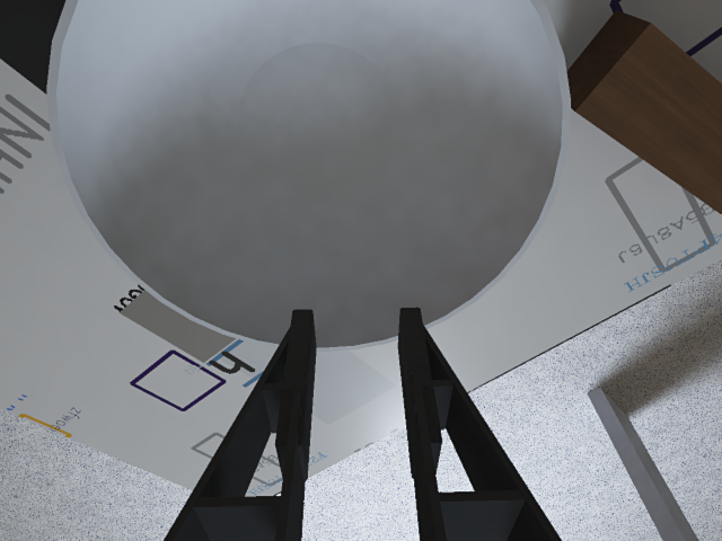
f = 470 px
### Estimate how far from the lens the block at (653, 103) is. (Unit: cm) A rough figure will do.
Somewhere near 20 cm.

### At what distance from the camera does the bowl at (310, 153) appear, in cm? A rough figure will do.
Roughly 23 cm.

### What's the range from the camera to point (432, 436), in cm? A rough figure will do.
Point (432, 436) sits about 9 cm away.

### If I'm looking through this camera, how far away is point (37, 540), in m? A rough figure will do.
Close to 2.04 m.

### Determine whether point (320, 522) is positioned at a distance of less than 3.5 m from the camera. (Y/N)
Y.

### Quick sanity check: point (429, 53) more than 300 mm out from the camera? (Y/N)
N.

